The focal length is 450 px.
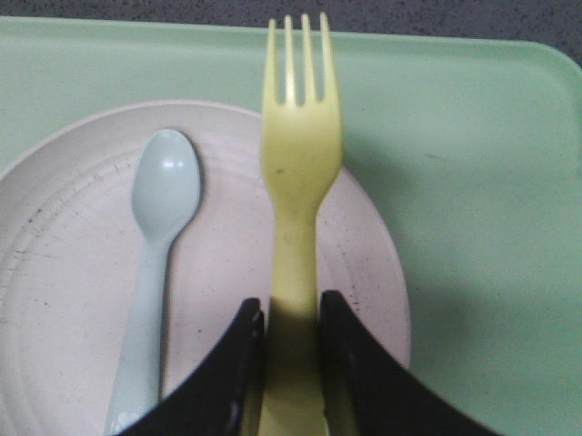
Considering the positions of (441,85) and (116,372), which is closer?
(116,372)

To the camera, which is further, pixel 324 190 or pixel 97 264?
pixel 97 264

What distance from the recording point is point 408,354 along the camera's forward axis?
18.6 cm

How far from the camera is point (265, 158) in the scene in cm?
13.0

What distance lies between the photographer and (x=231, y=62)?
24.4 cm

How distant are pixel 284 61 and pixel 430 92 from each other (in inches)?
3.25

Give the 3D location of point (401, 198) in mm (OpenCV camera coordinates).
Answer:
(58, -5, 228)

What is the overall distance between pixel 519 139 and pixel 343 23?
115mm

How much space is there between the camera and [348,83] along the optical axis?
0.243 meters

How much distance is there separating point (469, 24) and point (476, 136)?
2.76 inches

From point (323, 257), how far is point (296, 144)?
100 mm

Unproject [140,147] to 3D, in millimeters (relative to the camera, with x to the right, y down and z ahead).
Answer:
(-74, -30, 226)

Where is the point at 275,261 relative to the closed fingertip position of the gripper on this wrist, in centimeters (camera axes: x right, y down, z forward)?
(-0.7, -1.8, 0.1)

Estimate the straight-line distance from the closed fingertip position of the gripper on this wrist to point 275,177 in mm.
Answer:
42

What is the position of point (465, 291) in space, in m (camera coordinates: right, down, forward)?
(0.085, 0.040, 0.216)

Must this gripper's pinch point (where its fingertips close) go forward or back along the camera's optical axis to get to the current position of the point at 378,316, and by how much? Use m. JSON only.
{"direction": "forward", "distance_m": 0.084}

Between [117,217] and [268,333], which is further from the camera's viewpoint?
[117,217]

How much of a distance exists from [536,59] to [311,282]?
205 millimetres

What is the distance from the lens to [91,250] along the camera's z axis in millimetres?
218

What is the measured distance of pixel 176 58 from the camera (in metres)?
0.245

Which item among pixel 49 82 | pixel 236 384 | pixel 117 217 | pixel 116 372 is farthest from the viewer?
pixel 49 82

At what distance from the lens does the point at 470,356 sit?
208mm

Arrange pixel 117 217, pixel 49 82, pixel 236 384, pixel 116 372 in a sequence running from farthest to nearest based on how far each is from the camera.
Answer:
pixel 49 82
pixel 117 217
pixel 116 372
pixel 236 384

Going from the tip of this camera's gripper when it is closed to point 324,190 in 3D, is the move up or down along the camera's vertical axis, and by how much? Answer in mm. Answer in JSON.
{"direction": "up", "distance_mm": 37}

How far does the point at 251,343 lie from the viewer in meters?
0.088

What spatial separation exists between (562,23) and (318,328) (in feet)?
0.836

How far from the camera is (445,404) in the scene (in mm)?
67
